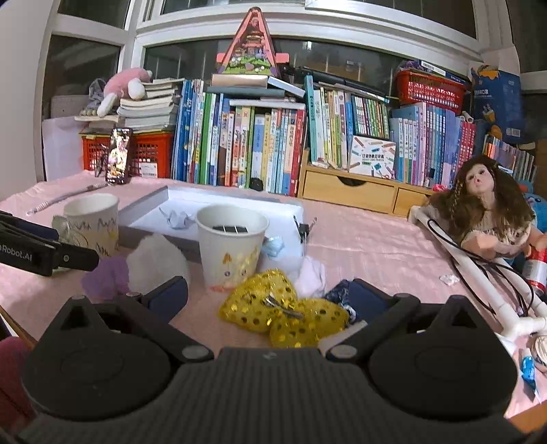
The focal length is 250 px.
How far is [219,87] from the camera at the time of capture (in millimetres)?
611

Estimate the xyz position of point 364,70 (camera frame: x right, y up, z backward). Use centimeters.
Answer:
(33.1, 51.6, -74.9)

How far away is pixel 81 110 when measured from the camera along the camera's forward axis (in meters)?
0.634

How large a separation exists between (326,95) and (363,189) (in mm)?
267

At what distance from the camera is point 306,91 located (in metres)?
0.599

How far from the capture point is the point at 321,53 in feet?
2.435

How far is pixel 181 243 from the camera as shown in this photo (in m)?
0.309

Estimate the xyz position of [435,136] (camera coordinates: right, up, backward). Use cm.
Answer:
(44.3, 21.7, -55.4)

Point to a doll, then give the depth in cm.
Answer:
(489, 204), 33.5 cm

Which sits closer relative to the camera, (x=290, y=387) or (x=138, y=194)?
(x=290, y=387)

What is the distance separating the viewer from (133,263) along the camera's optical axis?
21.1 cm

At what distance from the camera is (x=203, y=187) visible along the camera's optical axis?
2.185 ft

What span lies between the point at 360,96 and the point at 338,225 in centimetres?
37.2

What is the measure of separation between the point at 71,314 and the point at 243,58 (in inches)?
29.79

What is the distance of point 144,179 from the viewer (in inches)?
25.48

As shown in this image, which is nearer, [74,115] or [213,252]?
[213,252]

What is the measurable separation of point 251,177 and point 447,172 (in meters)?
0.560

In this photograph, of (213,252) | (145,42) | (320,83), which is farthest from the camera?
(145,42)

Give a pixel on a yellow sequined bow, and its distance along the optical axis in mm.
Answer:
[283, 314], 213 mm
